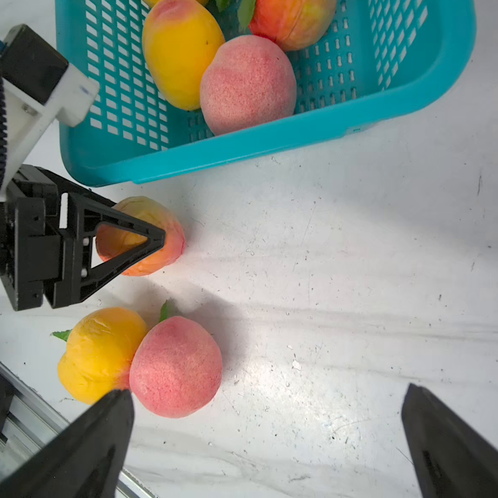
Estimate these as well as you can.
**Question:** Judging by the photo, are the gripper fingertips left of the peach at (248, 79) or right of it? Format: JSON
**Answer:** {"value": "right"}

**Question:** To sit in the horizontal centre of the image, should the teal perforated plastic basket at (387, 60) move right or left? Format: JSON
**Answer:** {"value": "left"}

